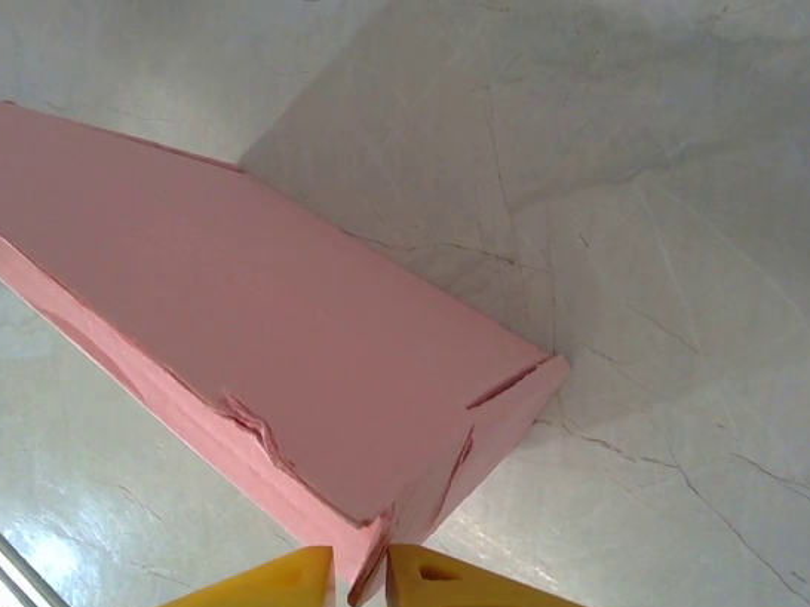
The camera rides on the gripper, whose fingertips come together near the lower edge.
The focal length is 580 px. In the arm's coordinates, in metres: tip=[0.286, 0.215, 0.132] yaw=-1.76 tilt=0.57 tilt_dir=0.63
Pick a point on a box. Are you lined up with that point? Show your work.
Box: pixel (223, 296)
Where the gripper would land: (507, 431)
Gap right in the image ≈ -0.025 m
Gap up in the image ≈ 0.046 m
Image right, in the arm's axes = (cos(yaw), sin(yaw)) = (cos(-1.76), sin(-1.76)) = (-0.188, -0.982)
Image up, in the arm's axes = (-sin(yaw), cos(yaw)) = (0.982, -0.188)
Move = gap right · image right + gap up · image up = -0.025 · (-0.188, -0.982) + 0.046 · (0.982, -0.188) = (0.050, 0.016) m
New position = tip + move = (0.286, 0.215) + (0.050, 0.016) = (0.336, 0.231) m
Length of the move = √(0.050² + 0.016²) = 0.052 m
Lined up (within 0.02 m)? 0.052 ≥ 0.02, so no
